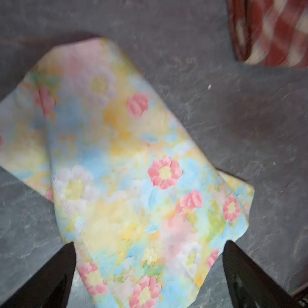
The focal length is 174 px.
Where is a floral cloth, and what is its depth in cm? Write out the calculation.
Pixel: (118, 159)
Edge pixels: (18, 84), (204, 279)
Apparent size = √((204 − 18)² + (279 − 84)²) = 269 px
Real size ≈ 36.8 cm
Distance = focal length × real size ÷ apparent size = 174 × 36.8 ÷ 269 = 23.8 cm
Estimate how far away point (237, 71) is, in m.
0.377
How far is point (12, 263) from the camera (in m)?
0.201
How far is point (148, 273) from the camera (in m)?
0.243
